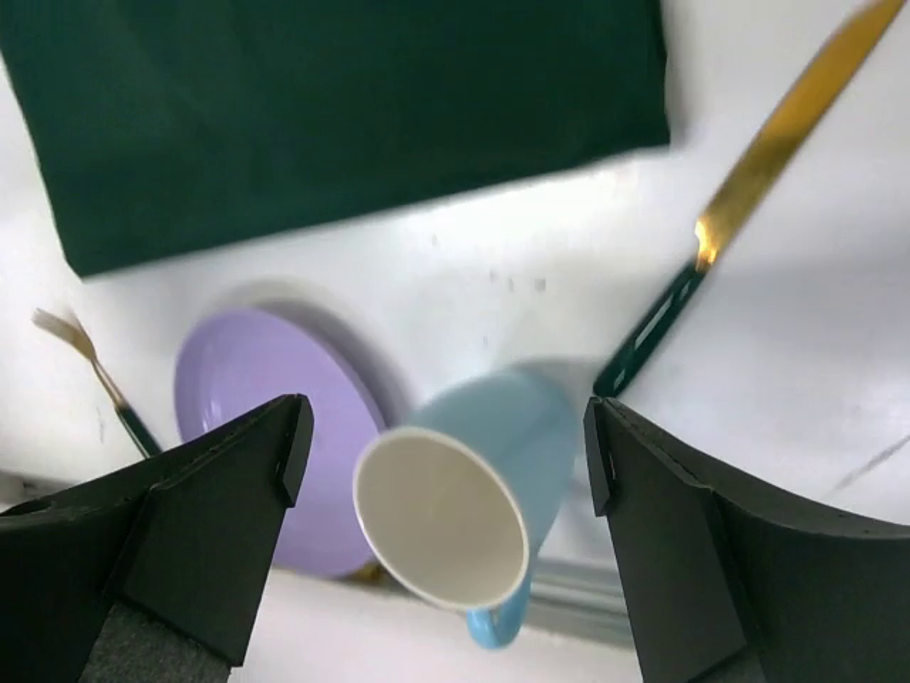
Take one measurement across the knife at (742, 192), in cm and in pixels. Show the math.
True size ~ 1.7 cm
Edges: (725, 180), (758, 204)
Size in the image = sqrt((758 - 725)**2 + (204 - 180)**2) = 41 px
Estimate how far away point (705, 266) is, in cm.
24.1
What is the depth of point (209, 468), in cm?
9.9
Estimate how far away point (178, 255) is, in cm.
39.0
